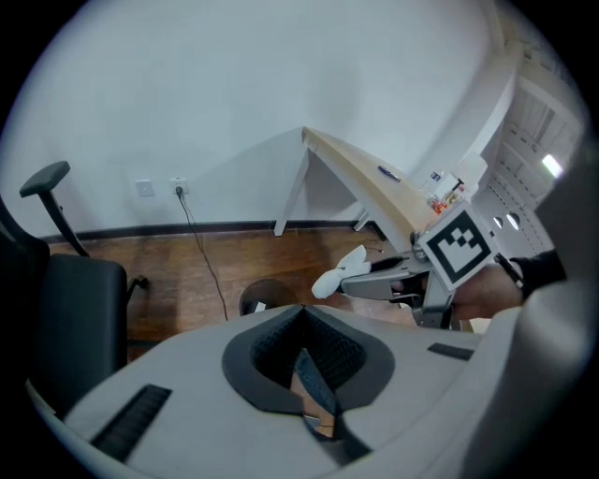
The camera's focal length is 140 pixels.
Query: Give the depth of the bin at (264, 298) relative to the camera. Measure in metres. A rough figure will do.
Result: 0.75 m.
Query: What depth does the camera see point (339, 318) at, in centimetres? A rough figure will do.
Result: 8 cm.
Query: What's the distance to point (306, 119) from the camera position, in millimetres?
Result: 526 mm.
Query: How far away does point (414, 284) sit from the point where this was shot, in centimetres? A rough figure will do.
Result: 13 cm.
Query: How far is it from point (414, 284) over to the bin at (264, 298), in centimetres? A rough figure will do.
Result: 76 cm.
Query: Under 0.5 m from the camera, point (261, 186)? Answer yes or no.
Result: No.
